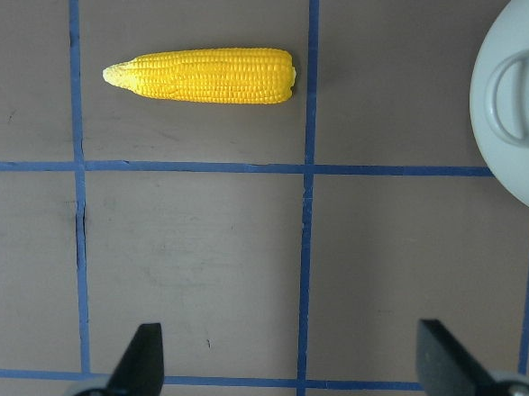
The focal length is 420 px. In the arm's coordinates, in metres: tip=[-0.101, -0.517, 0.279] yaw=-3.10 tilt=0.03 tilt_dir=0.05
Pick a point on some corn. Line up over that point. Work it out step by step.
Corn: at (203, 76)
Where the gripper would land: (274, 208)
Offset right in the image ≈ -0.064 m
Offset up in the image ≈ 0.130 m
Image right, in the arm's axes = (cos(yaw), sin(yaw)) = (cos(-3.10), sin(-3.10)) = (-0.999, -0.042)
Image up, in the arm's axes = (-sin(yaw), cos(yaw)) = (0.042, -0.999)
Move = offset right × image right + offset up × image up = -0.064 × (-0.999, -0.042) + 0.130 × (0.042, -0.999) = (0.069, -0.127) m
Goal = tip + move = (-0.101, -0.517) + (0.069, -0.127) = (-0.032, -0.644) m
Distance to move = √(0.069² + (-0.127)²) = 0.145 m
Lined up to begin with (within 0.02 m)? 0.145 ≥ 0.02, so no
